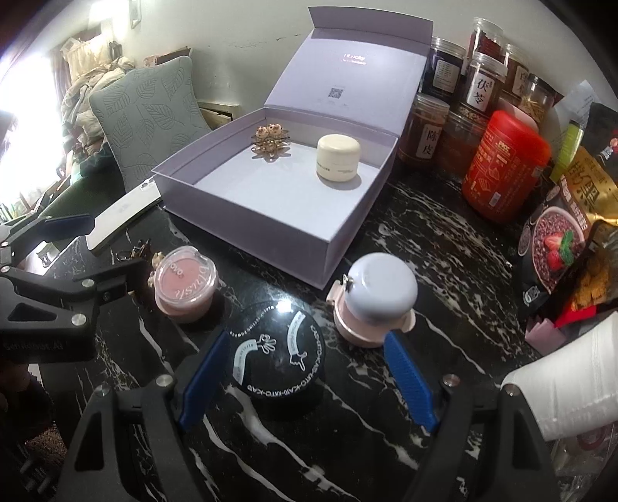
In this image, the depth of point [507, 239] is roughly 25.5 cm.
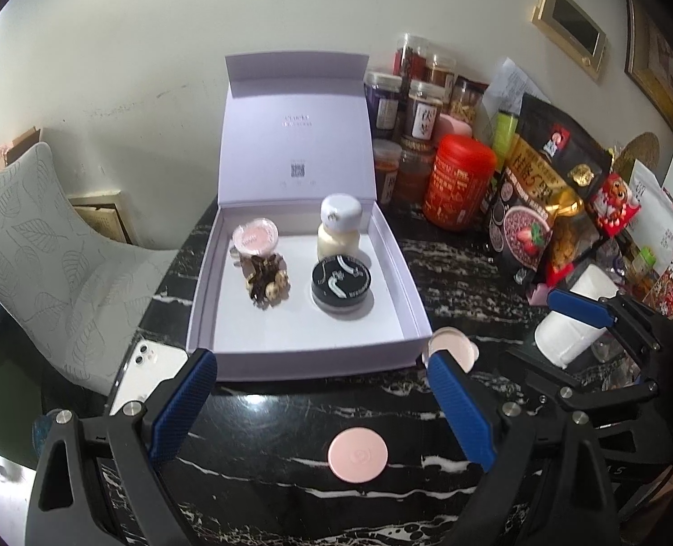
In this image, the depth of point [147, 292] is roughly 63.3 cm.
